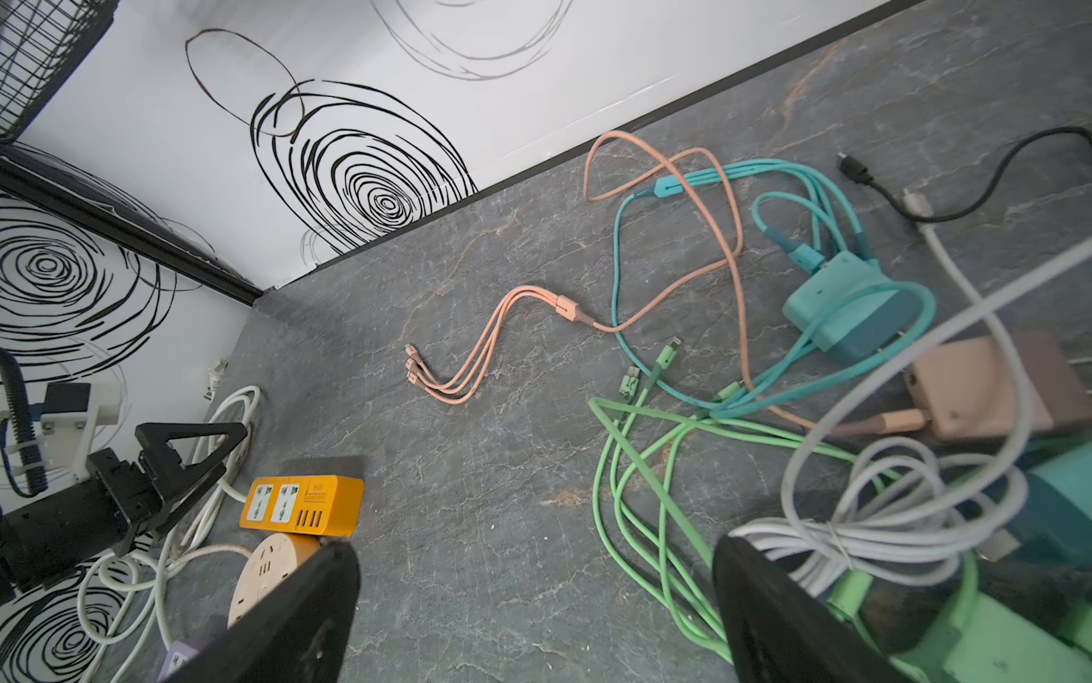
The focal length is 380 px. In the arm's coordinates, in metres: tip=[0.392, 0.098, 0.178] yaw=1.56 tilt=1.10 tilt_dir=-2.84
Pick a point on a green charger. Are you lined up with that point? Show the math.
Green charger: at (866, 323)
Going straight down, the gripper lands at: (677, 570)
Offset right in the picture ≈ 0.120 m
Offset up in the picture ≈ 0.100 m
Picture right, in the arm's axes = (cos(yaw), sin(yaw)) = (cos(1.56), sin(1.56)) = (0.011, 1.000)
Picture up, in the arm's axes = (-sin(yaw), cos(yaw)) = (-1.000, 0.011)
Move = offset right × picture right + offset up × picture up = 0.120 × (0.011, 1.000) + 0.100 × (-1.000, 0.011) = (-0.099, 0.121) m
Goal = tip + move = (0.392, 0.098) + (-0.099, 0.121) = (0.293, 0.219) m
Length of the move = √((-0.099)² + 0.121²) = 0.156 m
Lined up (within 0.02 m)? 0.156 ≥ 0.02, so no
